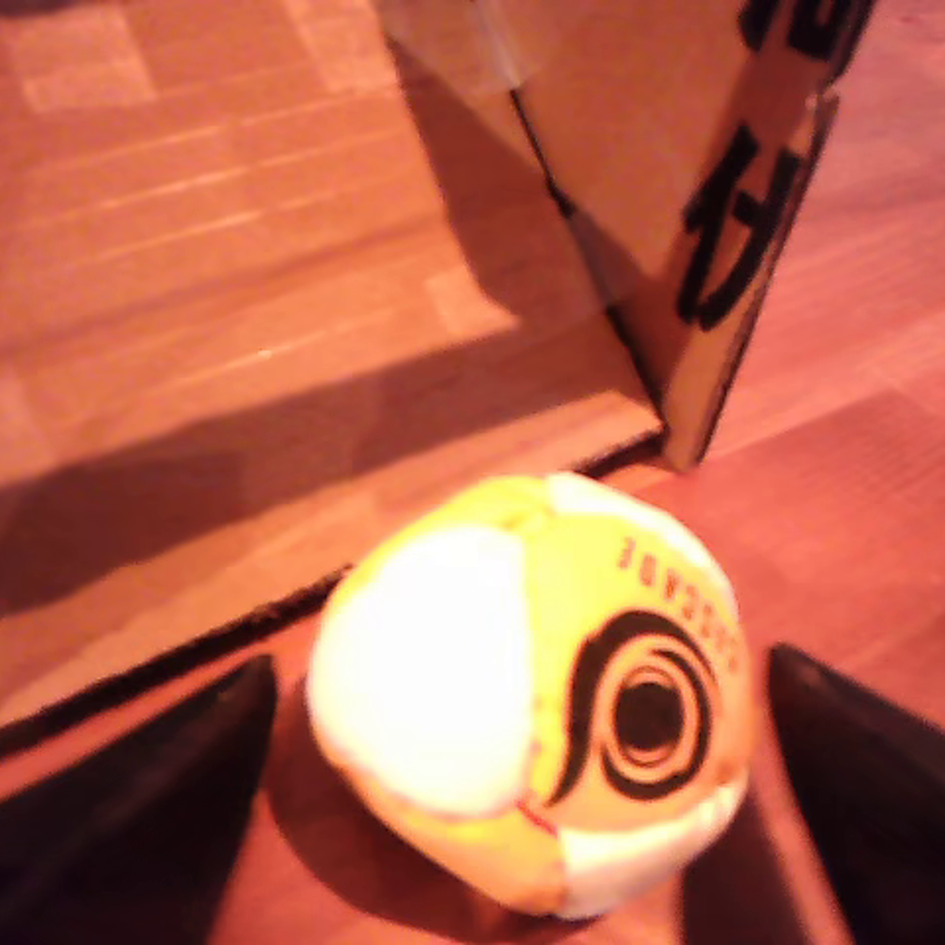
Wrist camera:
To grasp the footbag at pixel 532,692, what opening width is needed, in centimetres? 6 cm
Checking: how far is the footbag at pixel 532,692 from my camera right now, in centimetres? 11 cm
